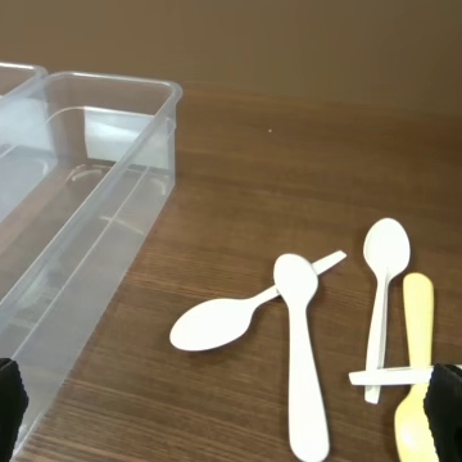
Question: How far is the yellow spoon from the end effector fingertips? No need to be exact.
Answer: Approx. 19 cm.

